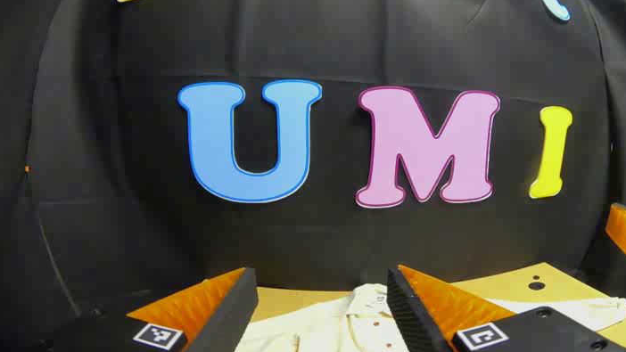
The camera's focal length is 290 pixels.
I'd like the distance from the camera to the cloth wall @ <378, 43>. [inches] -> Roughly 22.6 in from the viewpoint.
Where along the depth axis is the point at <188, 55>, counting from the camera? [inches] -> That's 22.9 in.
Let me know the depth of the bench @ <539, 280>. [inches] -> Somewhere near 24.2 in.
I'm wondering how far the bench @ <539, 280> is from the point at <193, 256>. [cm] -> Somewhere around 104.5 cm.
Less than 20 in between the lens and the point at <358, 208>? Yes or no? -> No.
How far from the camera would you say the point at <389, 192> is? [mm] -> Its depth is about 648 mm.
